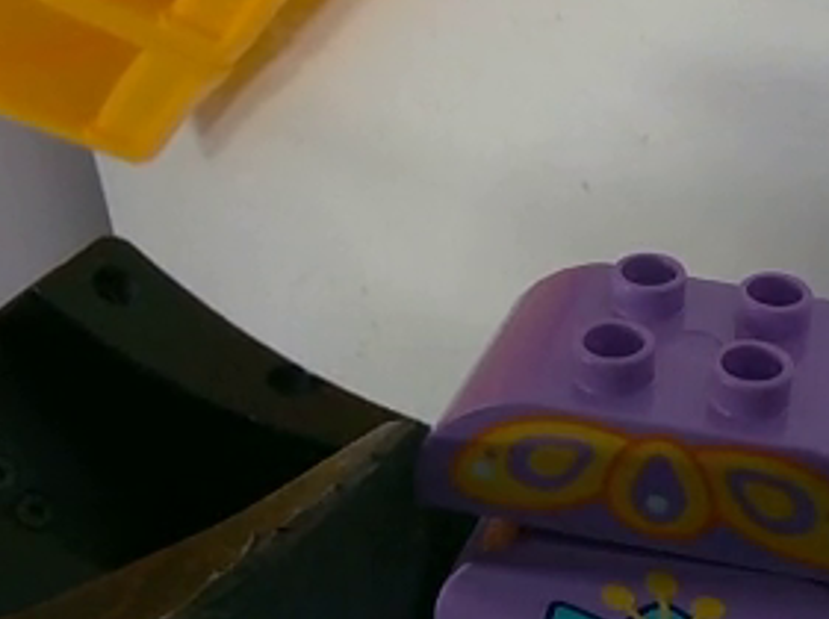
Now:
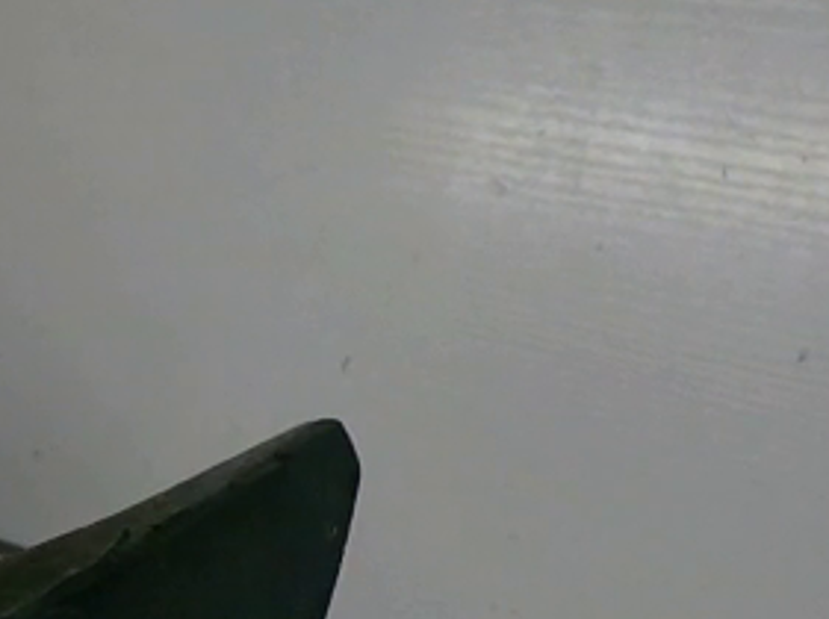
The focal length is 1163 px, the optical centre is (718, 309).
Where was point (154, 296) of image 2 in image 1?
hidden
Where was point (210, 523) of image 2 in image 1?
on the gripper
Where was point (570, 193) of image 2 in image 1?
out of view
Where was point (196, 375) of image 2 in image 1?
hidden
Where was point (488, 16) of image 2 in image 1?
out of view
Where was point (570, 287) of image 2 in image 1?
out of view
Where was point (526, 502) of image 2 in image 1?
out of view
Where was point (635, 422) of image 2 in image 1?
out of view
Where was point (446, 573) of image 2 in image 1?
out of view
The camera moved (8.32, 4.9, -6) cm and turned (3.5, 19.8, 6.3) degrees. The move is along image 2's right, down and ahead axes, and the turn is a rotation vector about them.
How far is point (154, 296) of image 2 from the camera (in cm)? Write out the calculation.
Match in image 1: hidden, so can't triangulate
Depth by eye: about 37.3 cm
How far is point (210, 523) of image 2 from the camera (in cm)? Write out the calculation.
Match in image 1: it moves with the camera, so can't triangulate
Depth by eye: about 11.1 cm
